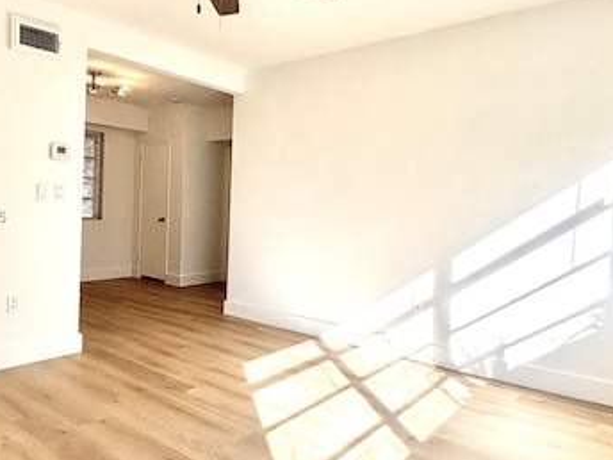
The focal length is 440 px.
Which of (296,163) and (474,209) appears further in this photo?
(296,163)

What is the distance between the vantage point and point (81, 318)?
15.5 feet

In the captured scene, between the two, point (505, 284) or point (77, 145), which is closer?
point (505, 284)

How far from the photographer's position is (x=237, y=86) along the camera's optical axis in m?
4.66

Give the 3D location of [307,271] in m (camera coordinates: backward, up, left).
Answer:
(-4.21, -0.39, -0.04)

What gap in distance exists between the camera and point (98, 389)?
2941 millimetres

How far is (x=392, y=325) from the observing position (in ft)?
11.8

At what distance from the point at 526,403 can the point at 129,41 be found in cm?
401

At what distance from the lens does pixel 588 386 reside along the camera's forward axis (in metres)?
2.66

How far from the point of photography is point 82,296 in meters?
5.70

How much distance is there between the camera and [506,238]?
2.97 m

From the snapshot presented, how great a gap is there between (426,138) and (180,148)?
4.07 meters

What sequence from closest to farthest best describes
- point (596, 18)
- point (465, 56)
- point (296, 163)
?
1. point (596, 18)
2. point (465, 56)
3. point (296, 163)

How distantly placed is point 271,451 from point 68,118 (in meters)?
2.84

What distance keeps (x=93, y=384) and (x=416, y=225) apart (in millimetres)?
2490

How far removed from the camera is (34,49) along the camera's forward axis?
3.30 metres

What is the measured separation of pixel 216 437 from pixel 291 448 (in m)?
0.39

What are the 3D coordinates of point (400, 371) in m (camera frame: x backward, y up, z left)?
(-3.20, -1.02, -0.70)

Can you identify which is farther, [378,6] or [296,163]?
[296,163]

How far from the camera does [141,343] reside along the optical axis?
12.8 feet

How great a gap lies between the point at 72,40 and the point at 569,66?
3.56 meters

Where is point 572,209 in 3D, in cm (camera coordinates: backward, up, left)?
(-269, 13, -173)

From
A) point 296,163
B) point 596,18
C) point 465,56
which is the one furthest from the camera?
point 296,163
